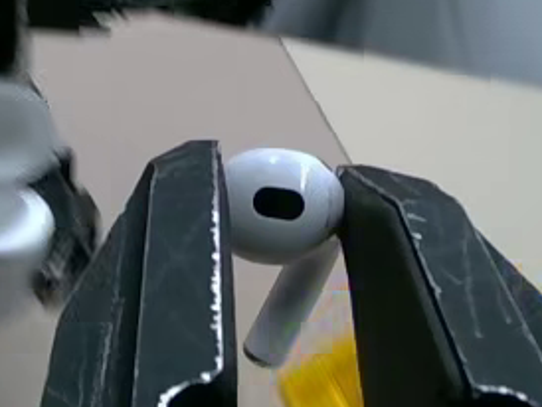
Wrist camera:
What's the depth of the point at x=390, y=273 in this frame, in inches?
Approximately 3.0 in.
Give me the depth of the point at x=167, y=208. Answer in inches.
Maybe 3.0 in.
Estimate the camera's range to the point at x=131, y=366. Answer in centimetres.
6.1 cm.
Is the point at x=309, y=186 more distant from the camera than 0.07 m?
Yes
